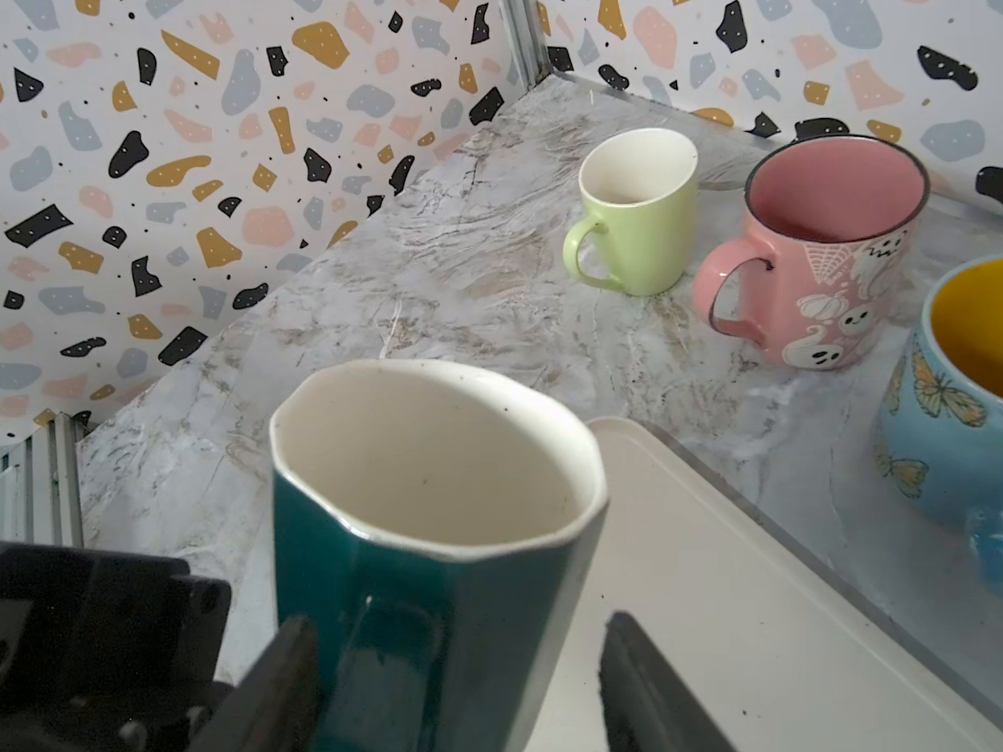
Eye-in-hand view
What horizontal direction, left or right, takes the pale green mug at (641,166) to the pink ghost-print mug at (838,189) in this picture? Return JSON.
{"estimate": "right"}
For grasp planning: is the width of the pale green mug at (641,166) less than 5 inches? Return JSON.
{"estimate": true}
